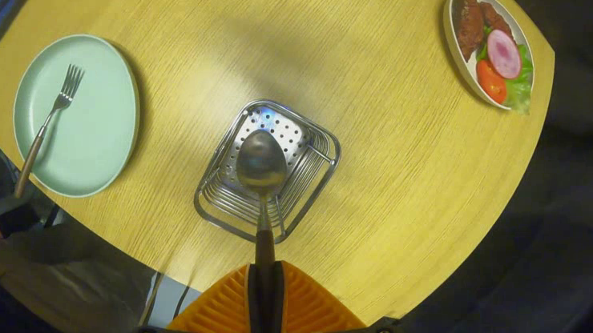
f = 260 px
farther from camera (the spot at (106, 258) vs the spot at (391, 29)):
spot at (106, 258)
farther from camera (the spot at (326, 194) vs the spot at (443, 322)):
spot at (443, 322)
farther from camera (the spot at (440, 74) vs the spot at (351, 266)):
spot at (351, 266)
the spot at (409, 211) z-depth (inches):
12.3
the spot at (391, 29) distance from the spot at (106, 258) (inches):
25.7
